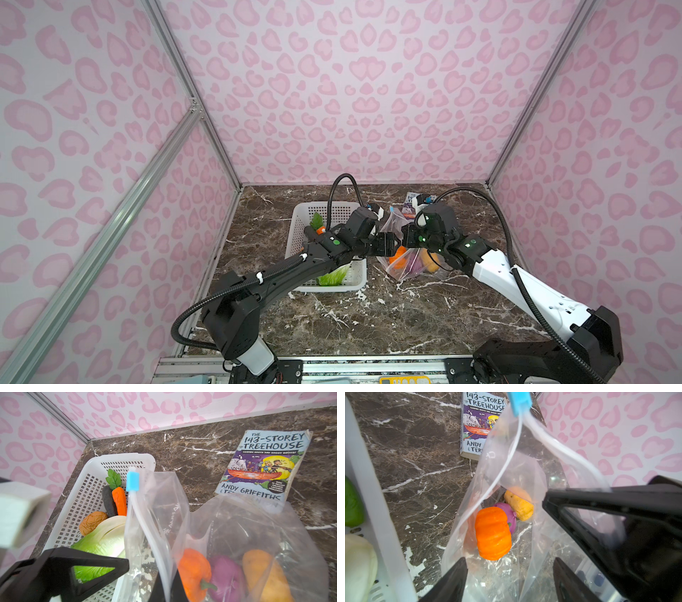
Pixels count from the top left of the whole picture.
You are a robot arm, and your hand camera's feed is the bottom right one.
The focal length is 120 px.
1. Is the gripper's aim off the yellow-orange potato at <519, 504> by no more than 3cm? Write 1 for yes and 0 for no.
0
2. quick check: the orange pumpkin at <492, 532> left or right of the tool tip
Left
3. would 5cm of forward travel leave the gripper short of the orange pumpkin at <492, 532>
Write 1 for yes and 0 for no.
1
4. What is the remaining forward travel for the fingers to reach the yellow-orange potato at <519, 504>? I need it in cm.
Around 18.2cm
